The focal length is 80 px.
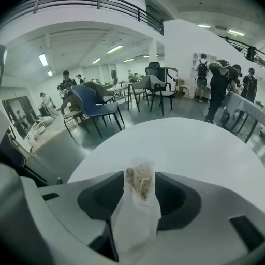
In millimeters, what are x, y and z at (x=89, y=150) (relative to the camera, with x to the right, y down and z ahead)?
(-672, 277, 1146)

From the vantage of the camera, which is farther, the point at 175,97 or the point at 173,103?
the point at 175,97

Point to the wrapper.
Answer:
[138,181]

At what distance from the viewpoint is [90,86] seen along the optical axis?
3.687ft

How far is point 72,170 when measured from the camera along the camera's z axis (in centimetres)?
89.2

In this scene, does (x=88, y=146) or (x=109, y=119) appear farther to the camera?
(x=109, y=119)

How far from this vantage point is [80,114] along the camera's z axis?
127.8 centimetres

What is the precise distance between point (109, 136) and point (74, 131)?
99.6cm

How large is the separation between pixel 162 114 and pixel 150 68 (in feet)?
5.024

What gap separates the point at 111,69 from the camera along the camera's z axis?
183.57 inches

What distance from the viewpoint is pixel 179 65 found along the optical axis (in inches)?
106.40

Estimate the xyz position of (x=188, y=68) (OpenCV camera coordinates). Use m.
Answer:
(2.483, -2.941, 2.462)

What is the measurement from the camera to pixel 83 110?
93.5cm

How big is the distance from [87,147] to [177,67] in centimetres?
472.8

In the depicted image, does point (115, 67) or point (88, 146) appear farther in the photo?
point (115, 67)

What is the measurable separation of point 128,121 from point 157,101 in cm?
150.5

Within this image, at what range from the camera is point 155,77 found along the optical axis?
5.250ft

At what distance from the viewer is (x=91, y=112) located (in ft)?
3.520
